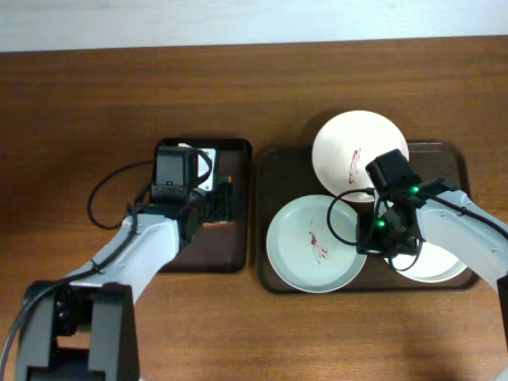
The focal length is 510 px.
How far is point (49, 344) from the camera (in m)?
0.45
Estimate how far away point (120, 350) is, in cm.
45.1
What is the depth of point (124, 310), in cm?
45.7
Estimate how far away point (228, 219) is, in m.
0.84
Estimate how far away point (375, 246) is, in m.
0.81
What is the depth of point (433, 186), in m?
0.67
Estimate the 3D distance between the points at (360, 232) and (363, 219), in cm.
2.4
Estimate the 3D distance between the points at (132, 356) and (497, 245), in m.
0.38
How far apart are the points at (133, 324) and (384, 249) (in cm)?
44.2
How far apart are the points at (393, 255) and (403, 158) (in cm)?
18.5
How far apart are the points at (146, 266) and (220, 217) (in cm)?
27.7
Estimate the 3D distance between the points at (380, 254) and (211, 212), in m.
0.28
